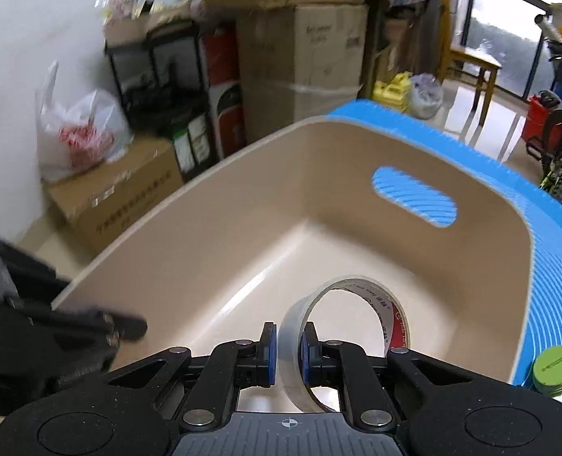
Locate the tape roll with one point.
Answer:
(333, 333)

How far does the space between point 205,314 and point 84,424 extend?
20.0 centimetres

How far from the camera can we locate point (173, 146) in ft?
2.92

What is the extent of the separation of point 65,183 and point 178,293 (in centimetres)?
90.3

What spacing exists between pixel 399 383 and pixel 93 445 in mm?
79

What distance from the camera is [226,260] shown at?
236 mm

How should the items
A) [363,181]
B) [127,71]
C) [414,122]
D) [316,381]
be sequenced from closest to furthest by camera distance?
[316,381] → [363,181] → [414,122] → [127,71]

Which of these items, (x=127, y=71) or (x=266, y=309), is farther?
(x=127, y=71)

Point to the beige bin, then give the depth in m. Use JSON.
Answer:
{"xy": [195, 236], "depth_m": 0.197}

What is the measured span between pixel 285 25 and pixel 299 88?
20.6 centimetres

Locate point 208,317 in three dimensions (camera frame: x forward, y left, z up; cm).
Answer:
(24.1, 6.2, -7.4)

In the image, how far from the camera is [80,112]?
72.6 cm

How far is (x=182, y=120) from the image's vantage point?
37.37 inches

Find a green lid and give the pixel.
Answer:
(555, 369)

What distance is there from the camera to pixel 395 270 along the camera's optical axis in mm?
274

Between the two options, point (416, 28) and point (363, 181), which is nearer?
point (363, 181)

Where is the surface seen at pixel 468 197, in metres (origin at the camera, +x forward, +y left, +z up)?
(0.203, -0.147, 0.028)

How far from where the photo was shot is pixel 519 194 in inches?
14.32

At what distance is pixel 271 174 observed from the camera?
0.770 ft

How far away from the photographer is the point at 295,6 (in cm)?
64.4
